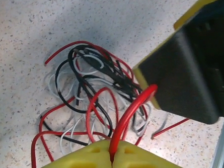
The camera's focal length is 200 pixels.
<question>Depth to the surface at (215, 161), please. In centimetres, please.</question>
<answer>28.1 centimetres</answer>
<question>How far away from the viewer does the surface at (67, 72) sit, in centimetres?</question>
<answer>25.4 centimetres</answer>
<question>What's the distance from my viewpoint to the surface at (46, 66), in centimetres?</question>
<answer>24.8 centimetres</answer>
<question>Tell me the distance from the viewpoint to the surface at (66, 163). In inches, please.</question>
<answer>2.7 inches</answer>
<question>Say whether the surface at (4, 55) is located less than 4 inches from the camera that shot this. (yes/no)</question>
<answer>No</answer>
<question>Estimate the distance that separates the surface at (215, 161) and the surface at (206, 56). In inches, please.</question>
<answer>9.4 inches</answer>
